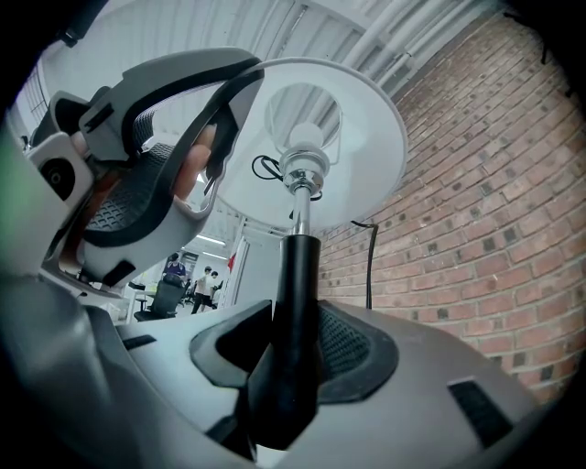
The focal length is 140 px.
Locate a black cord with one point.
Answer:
[369,265]

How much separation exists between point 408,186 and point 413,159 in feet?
0.505

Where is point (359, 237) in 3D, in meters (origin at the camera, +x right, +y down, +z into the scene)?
(0.382, 0.024, 0.767)

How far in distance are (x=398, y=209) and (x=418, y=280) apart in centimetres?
33.9

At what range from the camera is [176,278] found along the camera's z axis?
1.912m

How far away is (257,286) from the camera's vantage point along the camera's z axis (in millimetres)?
803

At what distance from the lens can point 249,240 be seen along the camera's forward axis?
0.882 m

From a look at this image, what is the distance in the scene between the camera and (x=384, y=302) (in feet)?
1.649

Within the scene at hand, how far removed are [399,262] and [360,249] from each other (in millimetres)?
249

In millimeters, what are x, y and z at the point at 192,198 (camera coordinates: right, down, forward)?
(-2404, -836, 2784)

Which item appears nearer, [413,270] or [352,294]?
[413,270]

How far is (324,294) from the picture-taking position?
0.897 metres

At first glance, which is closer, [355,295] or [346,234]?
[355,295]

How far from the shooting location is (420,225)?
1.465 feet

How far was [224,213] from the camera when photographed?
10.928 feet

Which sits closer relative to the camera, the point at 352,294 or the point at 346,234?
the point at 352,294

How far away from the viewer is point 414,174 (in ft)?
1.660

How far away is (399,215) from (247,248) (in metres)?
0.867

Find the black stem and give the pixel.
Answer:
[294,270]
